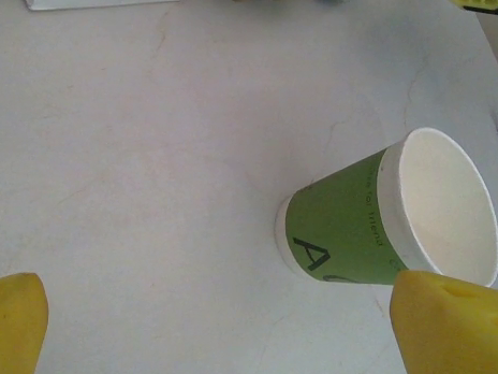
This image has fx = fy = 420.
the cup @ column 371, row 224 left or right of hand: right
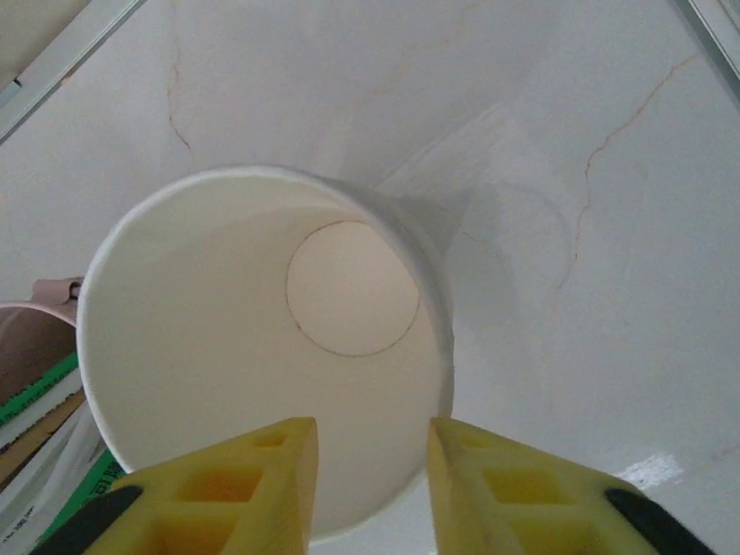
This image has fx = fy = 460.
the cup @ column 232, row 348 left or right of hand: left
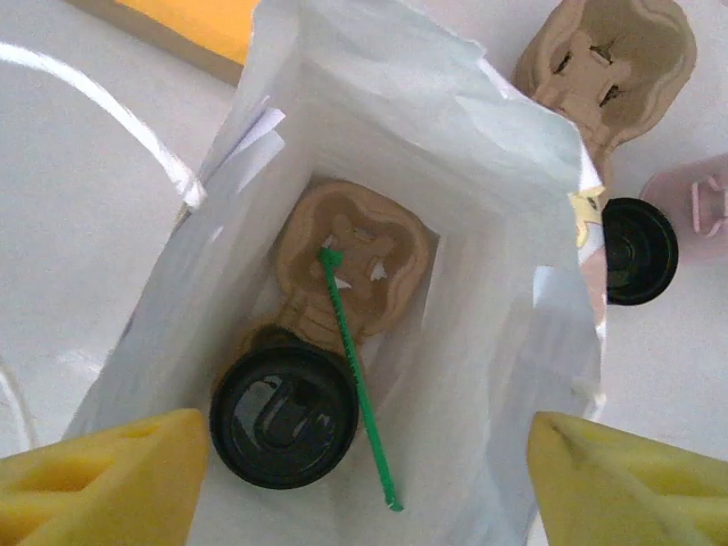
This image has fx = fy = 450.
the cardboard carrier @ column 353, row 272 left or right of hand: left
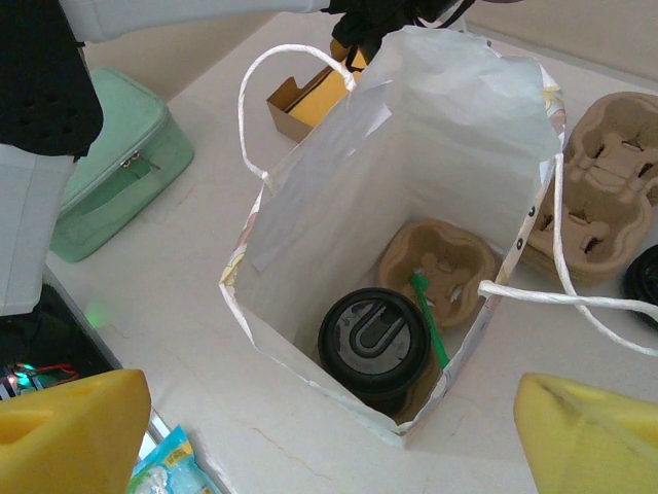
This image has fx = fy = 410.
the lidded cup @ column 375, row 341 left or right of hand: right
